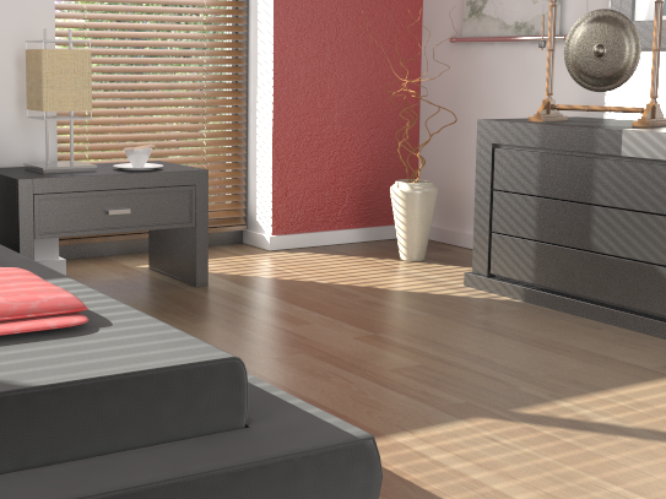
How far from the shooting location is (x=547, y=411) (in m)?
2.60

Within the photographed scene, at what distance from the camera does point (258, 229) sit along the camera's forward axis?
4.77 m

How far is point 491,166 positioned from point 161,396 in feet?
7.67

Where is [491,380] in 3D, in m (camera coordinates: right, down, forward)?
(0.40, 0.33, 2.84)

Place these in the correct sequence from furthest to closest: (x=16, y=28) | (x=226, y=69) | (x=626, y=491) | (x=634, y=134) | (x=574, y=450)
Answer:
(x=226, y=69), (x=16, y=28), (x=634, y=134), (x=574, y=450), (x=626, y=491)

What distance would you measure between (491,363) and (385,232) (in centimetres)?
206

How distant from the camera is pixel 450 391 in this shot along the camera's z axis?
2.73 m

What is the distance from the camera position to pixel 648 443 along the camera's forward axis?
241 cm

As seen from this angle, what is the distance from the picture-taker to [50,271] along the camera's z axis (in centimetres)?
254

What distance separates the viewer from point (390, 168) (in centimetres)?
500

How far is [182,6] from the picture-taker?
14.9 feet

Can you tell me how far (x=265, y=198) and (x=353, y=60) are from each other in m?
0.73

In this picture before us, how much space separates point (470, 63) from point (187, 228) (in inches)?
62.1

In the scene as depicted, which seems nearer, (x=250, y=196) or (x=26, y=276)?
(x=26, y=276)

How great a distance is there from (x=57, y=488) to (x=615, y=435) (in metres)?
1.34

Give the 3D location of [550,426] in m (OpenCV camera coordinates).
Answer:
(0.48, 0.39, 2.50)

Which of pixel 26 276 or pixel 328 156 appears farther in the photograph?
pixel 328 156

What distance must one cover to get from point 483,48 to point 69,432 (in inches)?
133

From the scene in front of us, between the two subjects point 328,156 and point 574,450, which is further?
point 328,156

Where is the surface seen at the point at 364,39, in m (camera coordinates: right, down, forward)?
(0.14, -0.93, 4.81)

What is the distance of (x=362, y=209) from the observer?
4940mm

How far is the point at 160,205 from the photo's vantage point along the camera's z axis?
3.76 metres

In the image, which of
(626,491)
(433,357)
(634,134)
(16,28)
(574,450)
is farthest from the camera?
(16,28)
